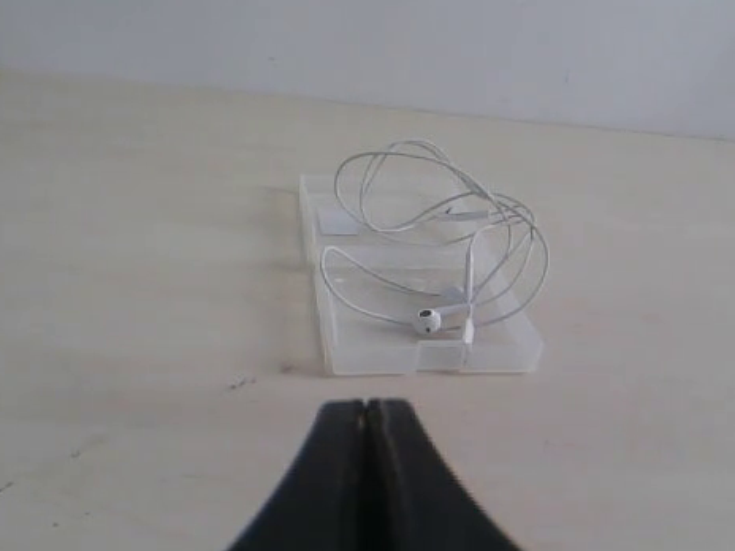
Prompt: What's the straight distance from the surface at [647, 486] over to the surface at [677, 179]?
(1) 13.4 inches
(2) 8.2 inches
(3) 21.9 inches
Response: (1)

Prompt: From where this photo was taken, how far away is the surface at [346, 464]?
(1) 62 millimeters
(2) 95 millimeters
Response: (2)

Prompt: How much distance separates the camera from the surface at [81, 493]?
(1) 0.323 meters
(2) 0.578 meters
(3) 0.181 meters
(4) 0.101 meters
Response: (1)

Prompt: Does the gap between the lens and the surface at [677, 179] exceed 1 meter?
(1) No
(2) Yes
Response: (1)

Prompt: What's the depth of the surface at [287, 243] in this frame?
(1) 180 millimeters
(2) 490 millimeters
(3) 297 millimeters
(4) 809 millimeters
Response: (2)

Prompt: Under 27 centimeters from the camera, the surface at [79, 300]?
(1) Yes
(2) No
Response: (2)

